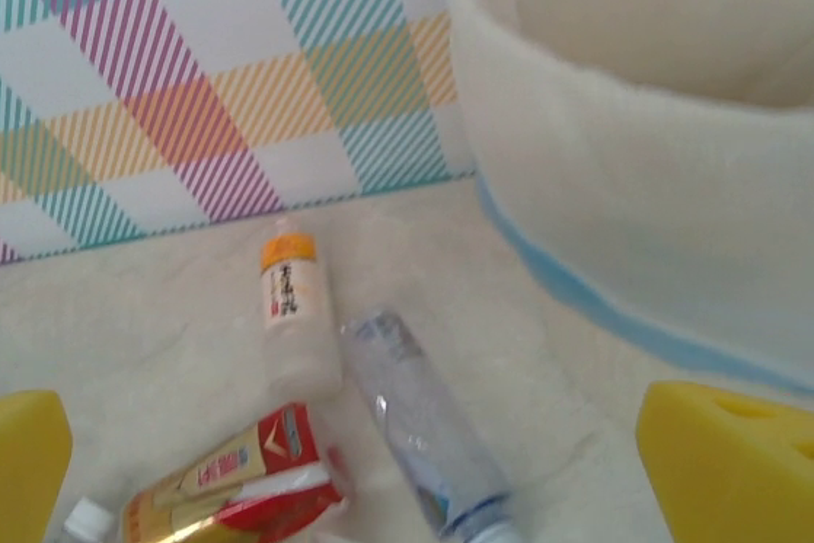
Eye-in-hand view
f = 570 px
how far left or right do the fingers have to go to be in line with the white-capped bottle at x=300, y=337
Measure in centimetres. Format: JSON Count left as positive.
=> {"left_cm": 3.3}
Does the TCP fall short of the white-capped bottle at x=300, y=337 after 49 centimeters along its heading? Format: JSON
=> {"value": false}
